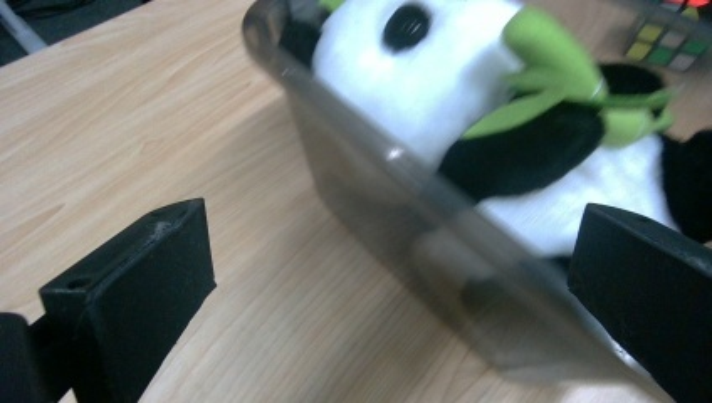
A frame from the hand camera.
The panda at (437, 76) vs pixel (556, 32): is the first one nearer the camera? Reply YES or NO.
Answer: NO
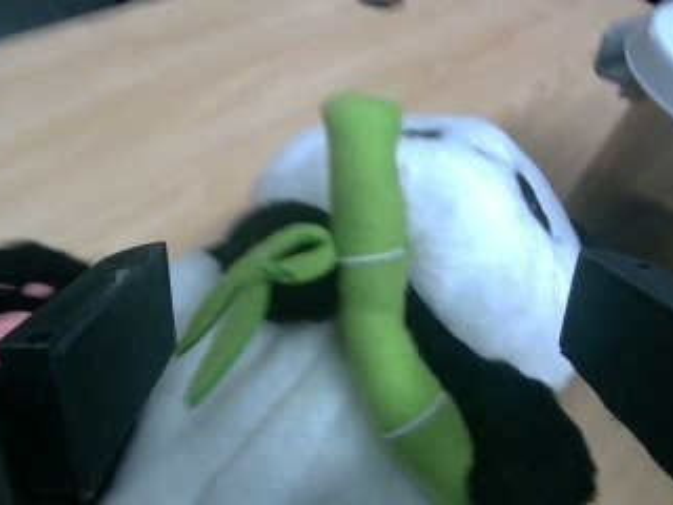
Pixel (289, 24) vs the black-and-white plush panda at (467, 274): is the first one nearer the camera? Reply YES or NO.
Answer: NO
